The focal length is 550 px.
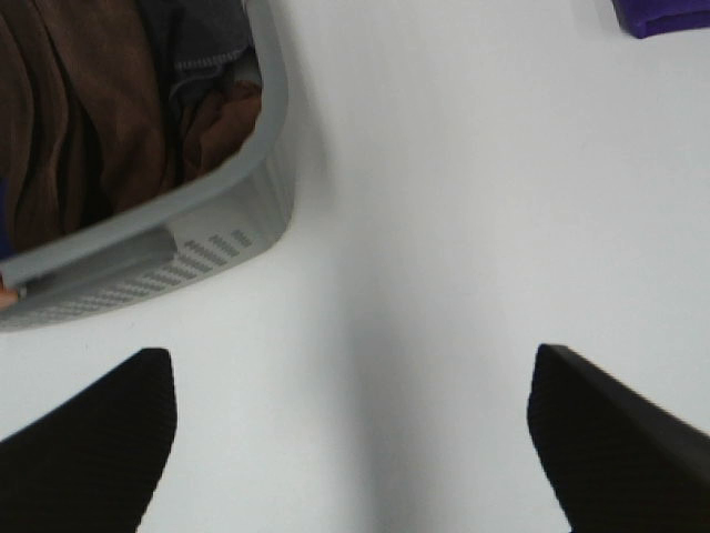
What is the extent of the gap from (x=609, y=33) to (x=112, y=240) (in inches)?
16.14

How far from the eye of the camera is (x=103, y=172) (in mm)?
321

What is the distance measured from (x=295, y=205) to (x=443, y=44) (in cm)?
17.4

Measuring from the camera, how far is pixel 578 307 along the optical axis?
39.1cm

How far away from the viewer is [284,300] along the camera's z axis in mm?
387

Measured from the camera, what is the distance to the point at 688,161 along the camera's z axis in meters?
0.416

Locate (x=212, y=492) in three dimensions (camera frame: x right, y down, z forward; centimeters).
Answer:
(-9.1, 16.2, 35.8)

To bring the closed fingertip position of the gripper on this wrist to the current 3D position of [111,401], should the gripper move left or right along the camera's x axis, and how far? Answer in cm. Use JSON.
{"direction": "left", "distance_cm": 4.0}

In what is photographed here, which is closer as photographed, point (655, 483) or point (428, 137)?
point (655, 483)

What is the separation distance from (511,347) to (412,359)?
70 millimetres

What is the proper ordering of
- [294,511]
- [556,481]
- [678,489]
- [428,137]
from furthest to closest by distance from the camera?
[428,137] → [294,511] → [556,481] → [678,489]

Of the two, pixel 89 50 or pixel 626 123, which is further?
pixel 626 123

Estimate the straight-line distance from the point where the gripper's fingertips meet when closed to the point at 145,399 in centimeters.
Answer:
4.2

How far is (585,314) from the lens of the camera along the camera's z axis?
0.390 metres

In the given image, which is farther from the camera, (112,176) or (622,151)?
(622,151)

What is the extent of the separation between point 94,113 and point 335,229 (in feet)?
0.562

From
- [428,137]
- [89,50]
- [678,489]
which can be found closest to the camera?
[678,489]

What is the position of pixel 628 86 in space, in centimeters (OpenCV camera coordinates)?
(21.3, -12.1, 42.8)

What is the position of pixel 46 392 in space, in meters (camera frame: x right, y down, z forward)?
(-0.205, 0.101, 0.370)

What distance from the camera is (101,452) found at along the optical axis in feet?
0.289

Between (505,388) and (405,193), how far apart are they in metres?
0.154

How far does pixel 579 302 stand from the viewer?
392 millimetres

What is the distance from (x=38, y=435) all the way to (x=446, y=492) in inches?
12.91

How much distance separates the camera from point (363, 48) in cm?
43.1

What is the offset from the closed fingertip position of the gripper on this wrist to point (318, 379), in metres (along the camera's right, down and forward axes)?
(-0.023, 0.062, 0.255)

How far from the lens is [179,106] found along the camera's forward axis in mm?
361

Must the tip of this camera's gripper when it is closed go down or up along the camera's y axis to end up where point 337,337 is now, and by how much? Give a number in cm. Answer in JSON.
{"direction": "down", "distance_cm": 3.5}
